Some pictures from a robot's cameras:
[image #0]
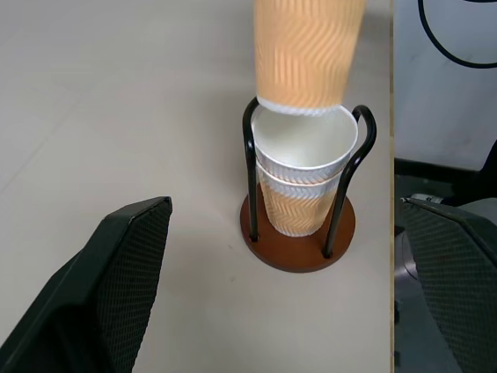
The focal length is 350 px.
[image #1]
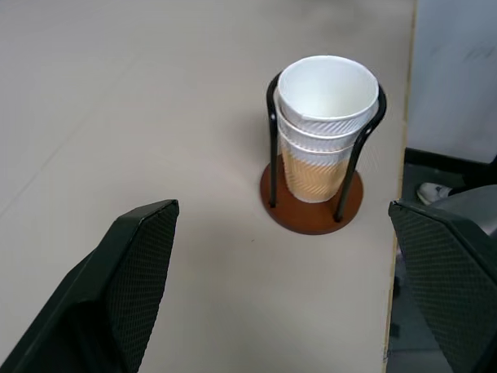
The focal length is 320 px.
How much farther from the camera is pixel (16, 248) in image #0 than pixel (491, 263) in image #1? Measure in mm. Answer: 266
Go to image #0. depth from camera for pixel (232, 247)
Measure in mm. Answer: 313
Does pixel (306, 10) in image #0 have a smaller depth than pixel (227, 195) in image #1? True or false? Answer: true
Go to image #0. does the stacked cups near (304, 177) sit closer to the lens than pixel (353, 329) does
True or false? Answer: true
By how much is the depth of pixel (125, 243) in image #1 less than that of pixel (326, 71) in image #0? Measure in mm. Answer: 107
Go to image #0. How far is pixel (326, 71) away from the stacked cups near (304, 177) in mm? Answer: 67
